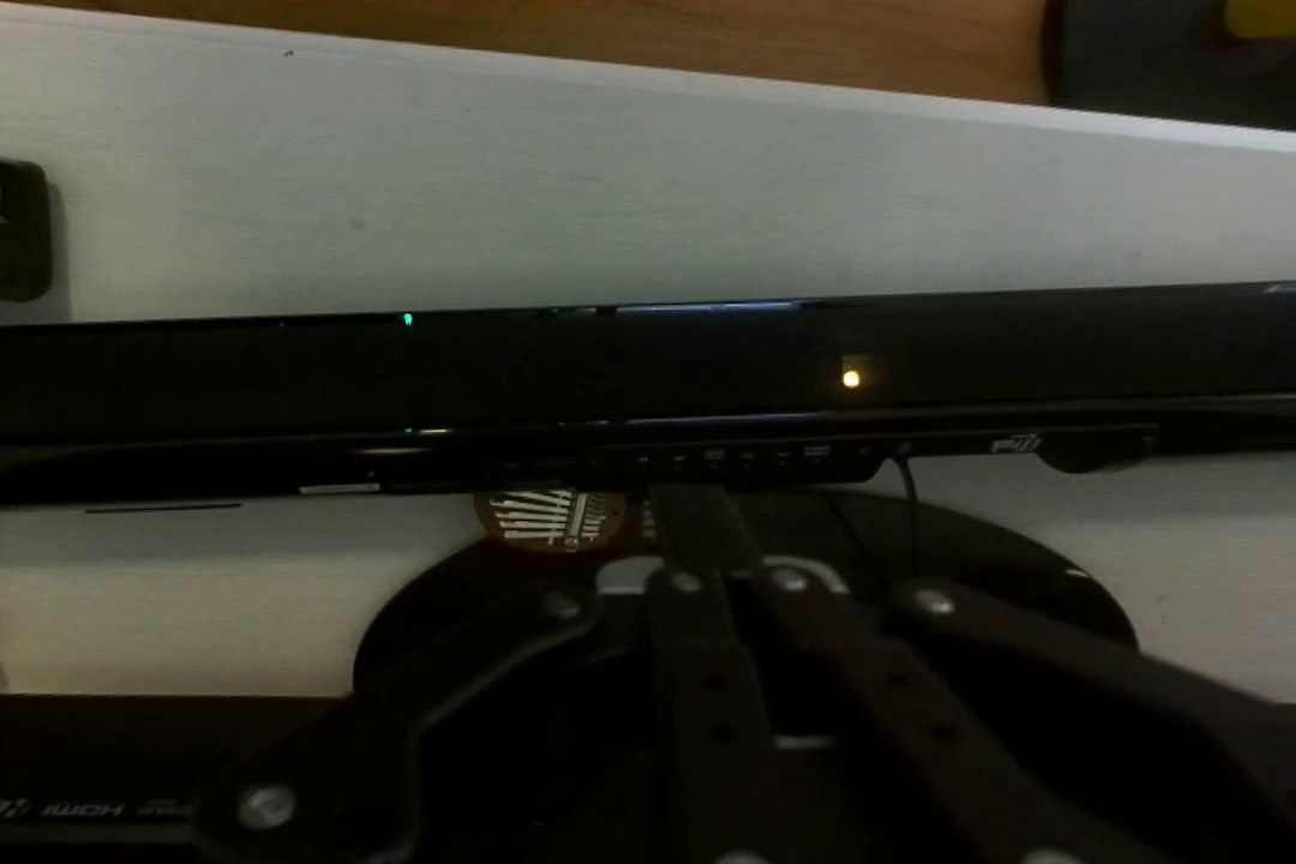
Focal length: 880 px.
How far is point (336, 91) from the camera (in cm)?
35.8
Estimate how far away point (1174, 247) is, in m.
0.39
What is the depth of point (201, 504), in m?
0.34
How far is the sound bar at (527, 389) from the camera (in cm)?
35.1
